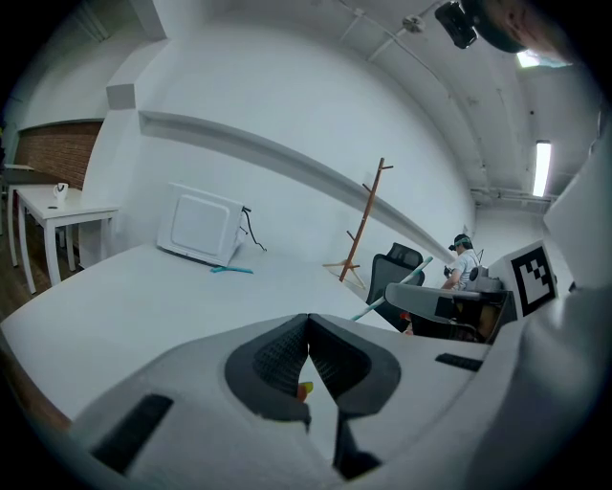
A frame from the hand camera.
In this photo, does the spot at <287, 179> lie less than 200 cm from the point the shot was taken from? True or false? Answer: true
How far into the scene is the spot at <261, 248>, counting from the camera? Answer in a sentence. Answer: I'd say 102.2 cm.
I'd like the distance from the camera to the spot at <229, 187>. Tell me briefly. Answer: 93.5 cm from the camera.
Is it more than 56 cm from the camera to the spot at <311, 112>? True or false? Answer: true
